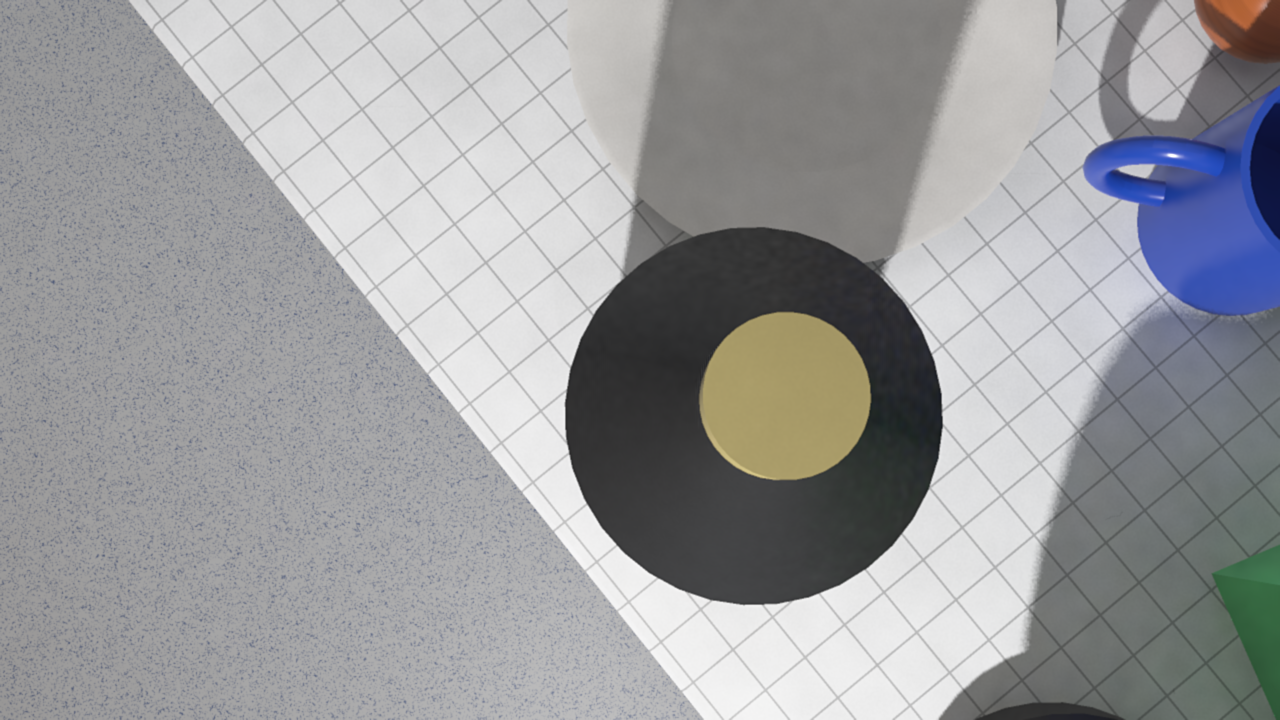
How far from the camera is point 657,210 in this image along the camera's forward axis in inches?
21.87

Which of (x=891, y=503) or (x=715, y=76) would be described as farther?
(x=715, y=76)

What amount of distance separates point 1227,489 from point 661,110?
0.871 feet

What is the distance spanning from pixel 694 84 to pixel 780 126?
0.124ft

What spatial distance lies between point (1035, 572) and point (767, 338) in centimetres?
34.3

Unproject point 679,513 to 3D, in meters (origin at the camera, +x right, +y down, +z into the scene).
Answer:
(0.008, 0.032, 0.309)

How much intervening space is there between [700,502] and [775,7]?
12.99 inches

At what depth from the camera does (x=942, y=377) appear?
1.881ft

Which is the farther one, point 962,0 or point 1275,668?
point 962,0

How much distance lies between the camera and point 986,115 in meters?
0.57

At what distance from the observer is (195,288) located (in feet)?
4.92

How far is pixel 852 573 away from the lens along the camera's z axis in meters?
0.34

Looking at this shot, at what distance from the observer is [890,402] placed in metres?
0.31

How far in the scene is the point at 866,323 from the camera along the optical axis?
12.29 inches

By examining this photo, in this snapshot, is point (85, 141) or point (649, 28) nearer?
point (649, 28)

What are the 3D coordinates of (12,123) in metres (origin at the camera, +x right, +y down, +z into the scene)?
(-0.650, -0.245, 1.515)

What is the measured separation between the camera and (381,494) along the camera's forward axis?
1484mm
